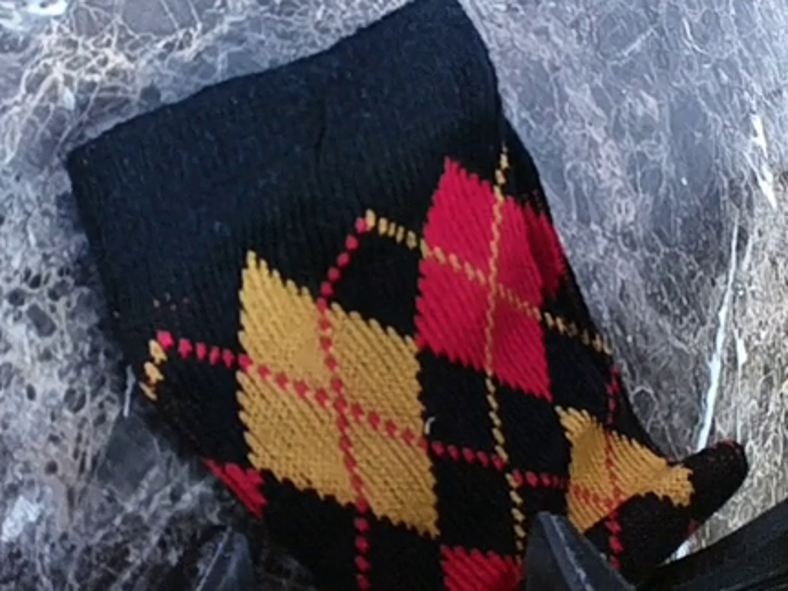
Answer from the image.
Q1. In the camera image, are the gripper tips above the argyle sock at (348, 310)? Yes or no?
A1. No

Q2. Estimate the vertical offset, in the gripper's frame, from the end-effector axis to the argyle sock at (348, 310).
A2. Up 2.4 cm

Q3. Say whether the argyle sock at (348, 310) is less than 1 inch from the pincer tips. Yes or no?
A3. No

